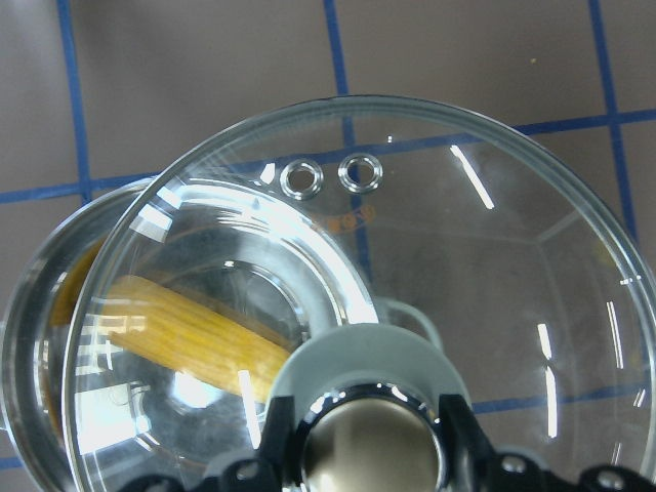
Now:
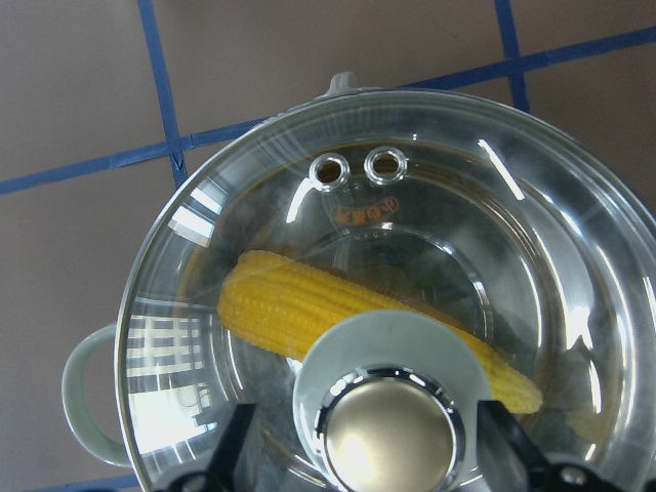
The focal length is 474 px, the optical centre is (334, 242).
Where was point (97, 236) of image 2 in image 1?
[14, 251]
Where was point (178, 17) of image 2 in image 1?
[99, 89]
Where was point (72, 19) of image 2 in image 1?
[15, 80]
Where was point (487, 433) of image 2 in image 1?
on the gripper
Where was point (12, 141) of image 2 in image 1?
out of view
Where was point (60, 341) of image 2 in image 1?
out of view
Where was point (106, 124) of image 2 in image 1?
[32, 164]
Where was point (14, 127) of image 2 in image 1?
out of view
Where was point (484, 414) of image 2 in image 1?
on the gripper
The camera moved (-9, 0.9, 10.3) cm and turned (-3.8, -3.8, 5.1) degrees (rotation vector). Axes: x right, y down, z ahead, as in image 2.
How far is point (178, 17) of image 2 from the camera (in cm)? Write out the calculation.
In image 1: (99, 89)
Lens distortion: small
Without the rotation = (99, 89) rotated by (3.8, 3.8, -5.1) degrees = (119, 79)
Disparity in y = 79 − 17 = 62 px
Pixels from centre = 79 − 242 = -163 px
Depth = (focal length × move down − pixels from centre × move ahead) / disparity = (474 × 0.9 − (-163) × 10.3) / 62 = (426.6 − (-1678.9)) / 62 = 2105.5 / 62 = 34.0 cm
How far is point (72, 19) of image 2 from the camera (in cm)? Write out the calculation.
In image 1: (15, 80)
Lens distortion: small
Without the rotation = (15, 80) rotated by (3.8, 3.8, -5.1) degrees = (38, 79)
Disparity in y = 79 − 19 = 60 px
Pixels from centre = 79 − 242 = -163 px
Depth = (focal length × move down − pixels from centre × move ahead) / disparity = (474 × 0.9 − (-163) × 10.3) / 60 = (426.6 − (-1678.9)) / 60 = 2105.5 / 60 = 35.1 cm
